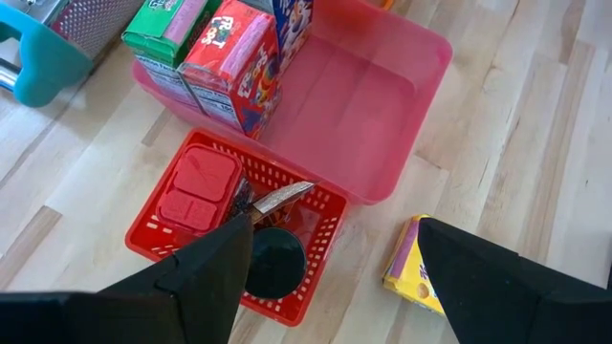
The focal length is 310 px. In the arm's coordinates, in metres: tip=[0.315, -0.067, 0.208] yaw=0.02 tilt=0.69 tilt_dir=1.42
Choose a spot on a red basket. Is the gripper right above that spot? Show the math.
Red basket: at (318, 227)
Spot straight below the gripper: (306, 252)
Offset right in the image: about 0.026 m
Offset up in the image: about 0.032 m
Image right, in the arm's axes = (cos(yaw), sin(yaw)) = (cos(0.02), sin(0.02)) = (1.000, 0.020)
Image up, in the arm's axes = (-sin(yaw), cos(yaw)) = (-0.020, 1.000)
Move = offset right * image right + offset up * image up = 0.026 * (1.000, 0.020) + 0.032 * (-0.020, 1.000) = (0.025, 0.033) m
Target = tip + move = (0.315, -0.067) + (0.025, 0.033) = (0.340, -0.034) m
Length of the move = sqrt(0.025^2 + 0.033^2) = 0.041 m
Lined up (within 0.02 m)? 0.041 >= 0.02, so no
